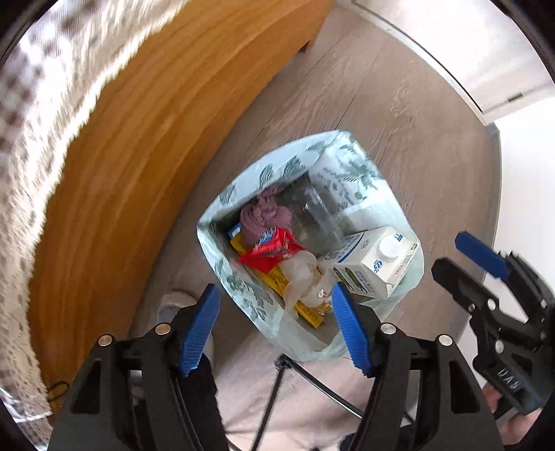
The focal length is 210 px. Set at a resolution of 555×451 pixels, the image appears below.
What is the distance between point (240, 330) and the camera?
429mm

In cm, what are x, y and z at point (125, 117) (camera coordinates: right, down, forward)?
(-11.0, -8.5, 11.1)

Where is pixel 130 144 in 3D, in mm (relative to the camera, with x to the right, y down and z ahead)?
(-119, -74, 137)

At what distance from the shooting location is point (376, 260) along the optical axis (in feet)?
0.748

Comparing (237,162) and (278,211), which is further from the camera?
(237,162)

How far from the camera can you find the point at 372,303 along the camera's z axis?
0.912ft

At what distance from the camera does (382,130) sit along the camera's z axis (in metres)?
0.466

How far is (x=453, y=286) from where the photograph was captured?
0.088 metres

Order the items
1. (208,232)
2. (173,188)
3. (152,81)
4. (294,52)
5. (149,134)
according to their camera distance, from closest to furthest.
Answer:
(152,81) < (149,134) < (208,232) < (173,188) < (294,52)

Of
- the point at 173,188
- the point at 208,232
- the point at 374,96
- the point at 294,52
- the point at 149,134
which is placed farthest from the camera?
the point at 374,96

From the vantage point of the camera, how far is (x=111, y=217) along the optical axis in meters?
0.158

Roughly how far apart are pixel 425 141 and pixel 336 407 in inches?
32.84

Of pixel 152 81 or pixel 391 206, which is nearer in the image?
pixel 152 81

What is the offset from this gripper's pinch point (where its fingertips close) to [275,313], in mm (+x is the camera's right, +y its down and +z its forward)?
(2, 61, 111)

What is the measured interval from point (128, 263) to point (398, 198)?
568mm

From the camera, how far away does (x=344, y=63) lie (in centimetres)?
46.2

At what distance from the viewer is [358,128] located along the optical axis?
46.0cm

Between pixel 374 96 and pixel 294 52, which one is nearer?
pixel 294 52

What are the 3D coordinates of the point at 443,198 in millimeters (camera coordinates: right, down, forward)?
(500, -101, 482)

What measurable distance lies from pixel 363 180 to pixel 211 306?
0.225m

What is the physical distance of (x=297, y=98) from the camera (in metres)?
0.447

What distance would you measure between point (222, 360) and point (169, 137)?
1.515 feet

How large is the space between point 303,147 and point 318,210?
4.62 inches

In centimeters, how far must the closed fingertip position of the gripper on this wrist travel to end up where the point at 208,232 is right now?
10.9

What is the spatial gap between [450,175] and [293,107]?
20.72 inches

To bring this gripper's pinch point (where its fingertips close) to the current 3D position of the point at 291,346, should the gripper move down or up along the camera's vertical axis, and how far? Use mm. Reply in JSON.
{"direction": "down", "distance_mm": 100}

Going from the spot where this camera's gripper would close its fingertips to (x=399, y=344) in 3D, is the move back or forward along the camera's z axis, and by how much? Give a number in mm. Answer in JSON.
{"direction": "back", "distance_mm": 68}
